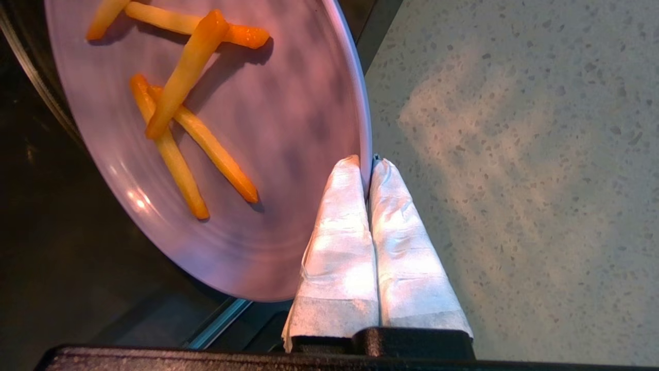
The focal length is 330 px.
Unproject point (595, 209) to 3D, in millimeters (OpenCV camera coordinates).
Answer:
(142, 13, 176)

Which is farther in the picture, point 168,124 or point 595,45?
point 168,124

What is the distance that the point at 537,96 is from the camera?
0.553 ft

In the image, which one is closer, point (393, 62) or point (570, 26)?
point (570, 26)

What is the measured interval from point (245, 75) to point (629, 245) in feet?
0.725

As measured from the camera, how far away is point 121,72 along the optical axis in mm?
199

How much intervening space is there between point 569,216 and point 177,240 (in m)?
0.232

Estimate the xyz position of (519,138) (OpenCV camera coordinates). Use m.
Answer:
(0.103, -0.026, 0.180)

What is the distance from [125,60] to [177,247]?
0.384 feet

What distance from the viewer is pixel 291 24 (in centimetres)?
14.2

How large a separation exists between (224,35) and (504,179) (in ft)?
0.556

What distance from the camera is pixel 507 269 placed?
0.213 meters

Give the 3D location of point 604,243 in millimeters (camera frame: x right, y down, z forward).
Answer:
(150, 32, 181)

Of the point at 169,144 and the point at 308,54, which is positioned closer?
the point at 308,54

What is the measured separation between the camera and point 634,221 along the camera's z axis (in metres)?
0.170

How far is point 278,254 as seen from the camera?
183 mm

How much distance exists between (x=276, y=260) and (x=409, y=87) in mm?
127

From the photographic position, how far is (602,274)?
18.7 cm

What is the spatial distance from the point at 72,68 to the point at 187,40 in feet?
0.258

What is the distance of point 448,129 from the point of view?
0.645 ft

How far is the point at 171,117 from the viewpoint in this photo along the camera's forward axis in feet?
0.631
